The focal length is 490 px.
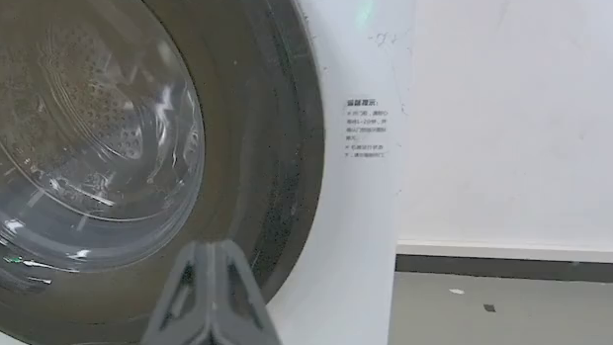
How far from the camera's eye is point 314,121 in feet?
1.16

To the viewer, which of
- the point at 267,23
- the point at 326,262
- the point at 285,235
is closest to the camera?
the point at 267,23

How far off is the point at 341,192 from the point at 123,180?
0.725 ft

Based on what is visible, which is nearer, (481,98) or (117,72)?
(117,72)

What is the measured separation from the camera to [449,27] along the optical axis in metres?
0.86

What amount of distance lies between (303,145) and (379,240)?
0.402ft

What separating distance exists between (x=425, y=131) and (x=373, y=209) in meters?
0.54

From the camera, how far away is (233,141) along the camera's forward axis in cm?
38.2

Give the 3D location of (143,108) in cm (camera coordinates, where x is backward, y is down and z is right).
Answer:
(-44.6, -6.2, -15.1)

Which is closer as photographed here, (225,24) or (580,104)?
(225,24)

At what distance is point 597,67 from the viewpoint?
87.0 centimetres

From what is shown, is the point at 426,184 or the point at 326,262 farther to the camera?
the point at 426,184

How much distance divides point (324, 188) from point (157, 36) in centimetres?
19.0

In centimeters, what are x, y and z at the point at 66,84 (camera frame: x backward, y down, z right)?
(-43.9, -8.6, -22.6)

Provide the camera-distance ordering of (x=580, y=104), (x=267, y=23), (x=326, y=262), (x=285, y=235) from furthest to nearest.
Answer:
(x=580, y=104) > (x=326, y=262) > (x=285, y=235) > (x=267, y=23)

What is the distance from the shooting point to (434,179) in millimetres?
959

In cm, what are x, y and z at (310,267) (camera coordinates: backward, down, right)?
(-44.8, 8.6, 0.4)

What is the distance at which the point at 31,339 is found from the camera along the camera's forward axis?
1.538 ft

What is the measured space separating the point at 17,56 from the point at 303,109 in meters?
0.28

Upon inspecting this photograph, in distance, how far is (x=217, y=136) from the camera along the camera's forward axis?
15.31 inches

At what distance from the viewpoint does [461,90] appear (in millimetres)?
895

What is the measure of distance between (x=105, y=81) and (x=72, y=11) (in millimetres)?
66

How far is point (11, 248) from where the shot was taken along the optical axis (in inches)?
18.53
